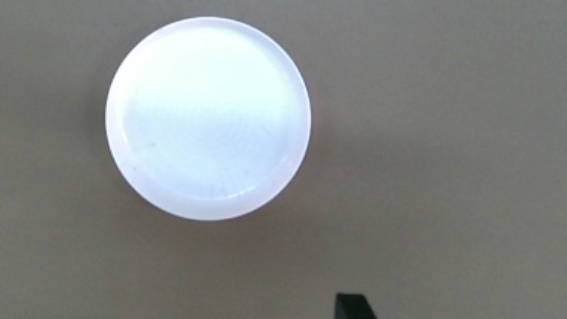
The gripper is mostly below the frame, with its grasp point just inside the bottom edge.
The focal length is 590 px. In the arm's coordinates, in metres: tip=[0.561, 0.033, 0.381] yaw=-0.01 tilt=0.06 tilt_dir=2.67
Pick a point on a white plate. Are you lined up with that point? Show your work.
White plate: at (206, 101)
Where the gripper would land: (211, 119)
Error right in the picture ≈ -0.004 m
Error up in the picture ≈ 0.016 m
Picture right, in the arm's axes = (cos(yaw), sin(yaw)) = (cos(-0.01), sin(-0.01)) = (1.000, -0.010)
Picture up, in the arm's axes = (-sin(yaw), cos(yaw)) = (0.010, 1.000)
Move = error right × picture right + error up × picture up = -0.004 × (1.000, -0.010) + 0.016 × (0.010, 1.000) = (-0.004, 0.016) m
Target = tip + move = (0.561, 0.033) + (-0.004, 0.016) = (0.557, 0.049) m
Distance to move = √((-0.004)² + 0.016²) = 0.016 m
Lined up (within 0.02 m)? 0.016 < 0.02, so yes
